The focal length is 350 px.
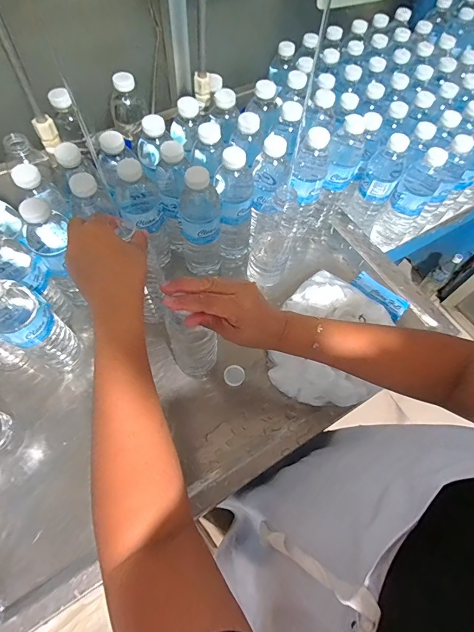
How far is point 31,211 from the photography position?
0.407 m

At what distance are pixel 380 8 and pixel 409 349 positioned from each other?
2.511 feet

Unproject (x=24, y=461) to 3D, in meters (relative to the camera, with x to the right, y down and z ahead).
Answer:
(-0.289, 0.199, 0.471)

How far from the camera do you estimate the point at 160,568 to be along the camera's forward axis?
0.251m

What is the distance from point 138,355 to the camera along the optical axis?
1.048 feet

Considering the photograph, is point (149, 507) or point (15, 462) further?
point (15, 462)

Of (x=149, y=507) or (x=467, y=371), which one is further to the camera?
(x=467, y=371)

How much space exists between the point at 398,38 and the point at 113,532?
3.161ft

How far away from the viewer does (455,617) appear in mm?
171

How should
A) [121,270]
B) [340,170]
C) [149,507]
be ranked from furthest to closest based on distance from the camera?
[340,170] → [121,270] → [149,507]

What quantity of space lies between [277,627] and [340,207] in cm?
64.8

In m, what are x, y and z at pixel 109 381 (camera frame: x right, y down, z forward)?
(-0.111, 0.057, 0.301)

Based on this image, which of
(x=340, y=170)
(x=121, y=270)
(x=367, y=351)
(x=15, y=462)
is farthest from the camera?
(x=340, y=170)

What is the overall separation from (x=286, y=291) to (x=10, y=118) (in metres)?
0.561

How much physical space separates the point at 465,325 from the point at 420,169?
1.238 metres

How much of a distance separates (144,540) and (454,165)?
71.3cm

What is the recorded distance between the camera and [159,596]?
0.236 metres

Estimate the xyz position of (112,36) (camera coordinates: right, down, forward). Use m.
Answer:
(-0.261, -0.589, 0.726)

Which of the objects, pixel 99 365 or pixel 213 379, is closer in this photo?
pixel 99 365

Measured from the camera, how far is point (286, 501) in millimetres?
355

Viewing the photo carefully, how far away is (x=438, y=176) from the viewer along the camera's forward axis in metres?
0.602

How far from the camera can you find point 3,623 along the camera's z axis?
1.257ft

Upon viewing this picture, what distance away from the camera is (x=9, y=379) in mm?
526
